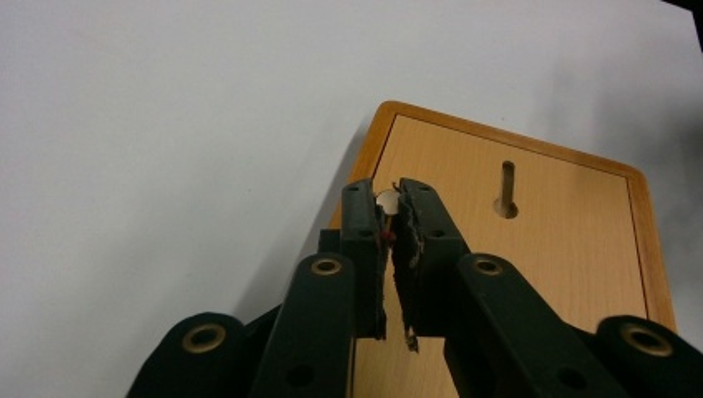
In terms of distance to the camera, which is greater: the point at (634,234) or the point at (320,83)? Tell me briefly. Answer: Farther: the point at (320,83)
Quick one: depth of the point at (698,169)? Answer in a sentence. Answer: It's 211mm away.
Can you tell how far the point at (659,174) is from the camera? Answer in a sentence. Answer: It's roughly 204mm from the lens.
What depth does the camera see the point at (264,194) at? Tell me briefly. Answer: Roughly 158mm from the viewpoint.
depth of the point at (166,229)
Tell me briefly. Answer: Depth: 142mm.
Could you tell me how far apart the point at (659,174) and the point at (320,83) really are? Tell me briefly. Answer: ~199mm
